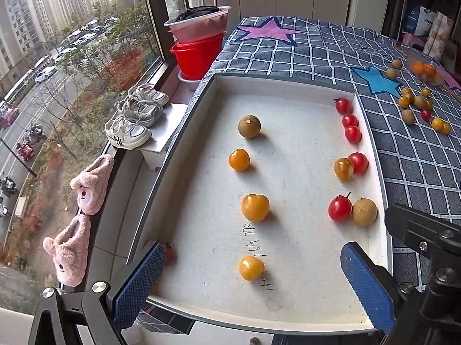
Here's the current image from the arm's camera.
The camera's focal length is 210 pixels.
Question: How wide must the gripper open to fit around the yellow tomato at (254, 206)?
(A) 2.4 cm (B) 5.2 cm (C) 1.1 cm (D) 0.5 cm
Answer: (A)

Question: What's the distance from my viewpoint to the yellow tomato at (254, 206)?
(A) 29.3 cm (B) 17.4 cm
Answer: (B)

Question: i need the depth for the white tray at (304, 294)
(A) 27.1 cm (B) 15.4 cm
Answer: (B)

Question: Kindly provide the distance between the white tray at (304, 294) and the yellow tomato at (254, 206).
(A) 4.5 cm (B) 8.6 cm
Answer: (B)

